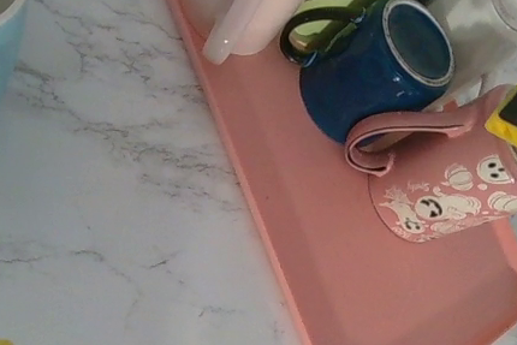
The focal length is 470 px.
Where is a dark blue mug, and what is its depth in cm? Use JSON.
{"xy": [393, 65], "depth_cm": 31.0}
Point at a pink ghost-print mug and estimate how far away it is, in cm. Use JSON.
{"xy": [446, 179], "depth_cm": 32.5}
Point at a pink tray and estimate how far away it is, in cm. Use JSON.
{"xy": [391, 311], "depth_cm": 36.1}
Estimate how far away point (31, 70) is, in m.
0.276
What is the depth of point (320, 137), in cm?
37.4
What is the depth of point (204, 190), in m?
0.312
